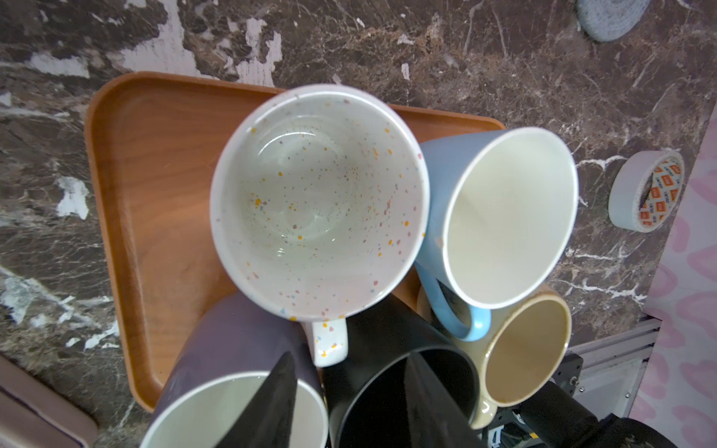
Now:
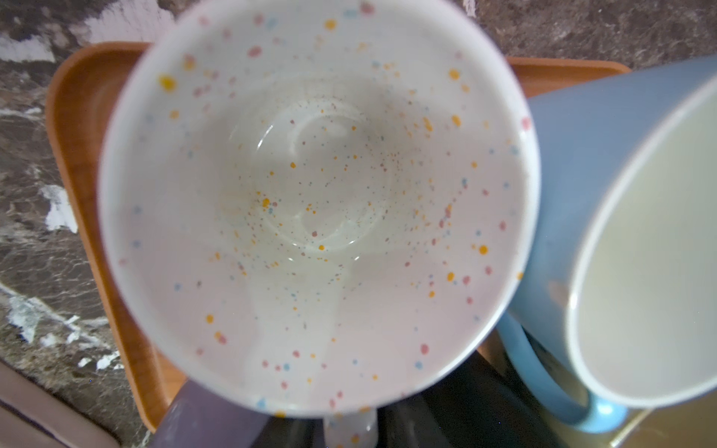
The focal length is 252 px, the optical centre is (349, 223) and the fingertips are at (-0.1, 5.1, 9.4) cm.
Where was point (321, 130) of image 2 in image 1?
[301, 149]
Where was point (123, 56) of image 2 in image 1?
[156, 81]
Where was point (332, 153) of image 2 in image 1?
[309, 166]
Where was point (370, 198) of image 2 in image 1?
[336, 200]
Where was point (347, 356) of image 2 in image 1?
[329, 293]
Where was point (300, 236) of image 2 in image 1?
[284, 228]
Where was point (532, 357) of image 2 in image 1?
[446, 306]
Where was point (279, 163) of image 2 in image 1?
[269, 172]
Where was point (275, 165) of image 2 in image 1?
[266, 174]
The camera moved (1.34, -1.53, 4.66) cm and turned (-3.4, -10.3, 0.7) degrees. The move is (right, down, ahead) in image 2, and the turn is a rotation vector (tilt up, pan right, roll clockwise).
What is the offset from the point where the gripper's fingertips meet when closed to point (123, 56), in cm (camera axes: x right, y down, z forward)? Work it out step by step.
In image 1: (156, 81)
Lens distortion: small
Corrected for the turn = (156, 81) rotated by (3.4, 10.3, -0.7) degrees = (213, 80)
Disparity in x = 213 − 123 = 90 px
Pixels from centre = 213 − 349 = -136 px
Depth = (focal length × move right − pixels from centre × move ahead) / disparity = (252 × 1.34 − (-136) × 4.66) / 90 = (337.68 − (-633.76)) / 90 = 971.44 / 90 = 10.8 cm
Right of the camera ≈ -9.7 cm
Down from the camera ≈ -6.8 cm
From the fingertips = (right, down, depth) − fingertips = (-9.7, -6.8, 10.8) − (-0.1, 5.1, 9.4) = (-9.6, -11.9, 1.4) cm
Would the fingertips close on that exact spot? no
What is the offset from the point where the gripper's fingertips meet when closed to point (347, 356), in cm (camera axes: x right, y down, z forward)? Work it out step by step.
In image 1: (329, 293)
Lens distortion: small
Corrected for the turn = (329, 293) rotated by (3.4, 10.3, -0.7) degrees = (375, 277)
Disparity in y = 277 − 356 = -79 px
Pixels from centre = 277 − 223 = 54 px
Depth = (focal length × move down − pixels from centre × move ahead) / disparity = (252 × (-1.53) − 54 × 4.66) / (-79) = (-385.56 − 251.64) / (-79) = -637.2 / (-79) = 8.1 cm
Right of the camera ≈ 0.0 cm
Down from the camera ≈ 4.0 cm
From the fingertips = (right, down, depth) − fingertips = (0.0, 4.0, 8.1) − (-0.1, 5.1, 9.4) = (0.1, -1.1, -1.3) cm
Would the fingertips close on that exact spot? maybe
